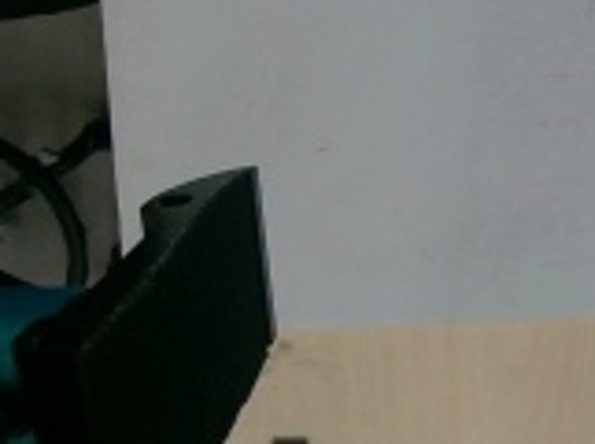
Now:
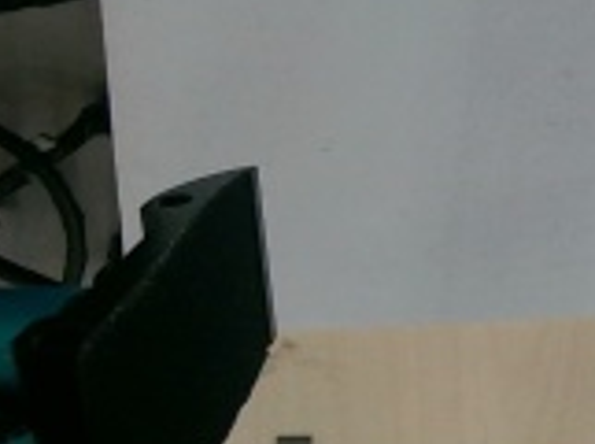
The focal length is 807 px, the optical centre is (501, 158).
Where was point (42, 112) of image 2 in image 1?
[45, 128]
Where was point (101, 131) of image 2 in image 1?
[103, 143]
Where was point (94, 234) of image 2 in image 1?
[95, 250]
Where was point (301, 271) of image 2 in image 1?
[297, 271]
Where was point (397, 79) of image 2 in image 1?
[391, 80]
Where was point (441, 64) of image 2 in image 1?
[435, 65]
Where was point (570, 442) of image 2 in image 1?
out of view
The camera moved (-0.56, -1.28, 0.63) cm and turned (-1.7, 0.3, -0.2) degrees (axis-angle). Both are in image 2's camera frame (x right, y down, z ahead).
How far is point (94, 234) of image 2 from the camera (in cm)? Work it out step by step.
In image 1: (95, 250)
Lens distortion: small
Corrected for the turn = (95, 250) rotated by (1.7, -0.3, 0.2) degrees = (91, 225)
Parallax in y = 225 − 234 = -9 px, too small to triangulate
Depth by eye ≈ 106.6 cm
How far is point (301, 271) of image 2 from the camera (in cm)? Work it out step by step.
In image 1: (297, 271)
Lens distortion: small
Corrected for the turn = (297, 271) rotated by (1.7, -0.3, 0.2) degrees = (293, 246)
Parallax in y = 246 − 271 = -25 px
Pixels from centre = 246 − 158 = 88 px
Depth = (focal length × move down − pixels from centre × move ahead) / parallax = (807 × (-1.28) − 88 × 0.63) / (-25) = (-1032.96 − 55.44) / (-25) = -1088.4 / (-25) = 43.5 cm
